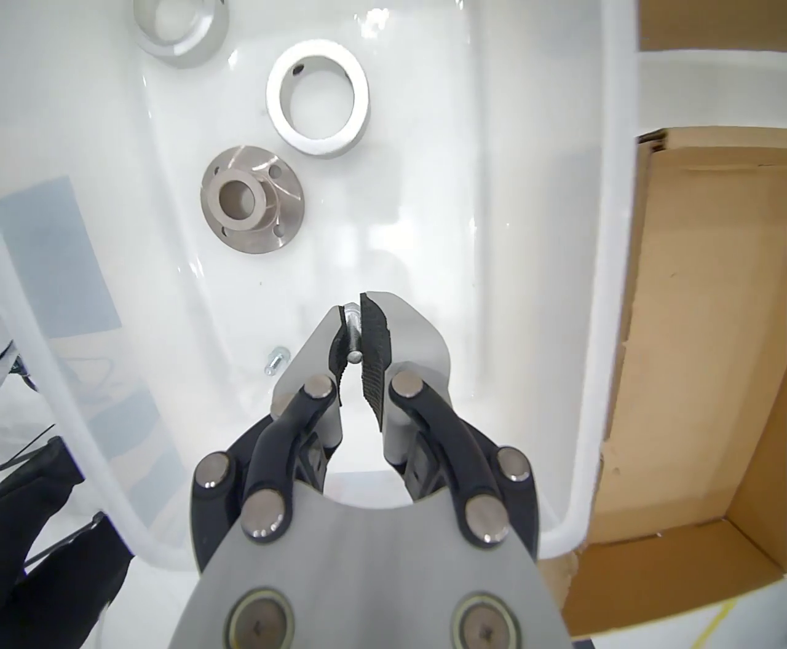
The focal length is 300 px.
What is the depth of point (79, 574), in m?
0.61
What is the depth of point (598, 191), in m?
0.08
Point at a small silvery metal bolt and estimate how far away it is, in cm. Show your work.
Position in the image: (280, 357)
Opposite edges: (264, 371), (288, 349)
Size in the image = √((288 − 264)² + (371 − 349)²) = 33 px
Actual size ≈ 2.1 cm
Distance = focal length × actual size ÷ size in the image = 300 × 2.1 ÷ 33 = 19.1 cm
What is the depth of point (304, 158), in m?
0.16
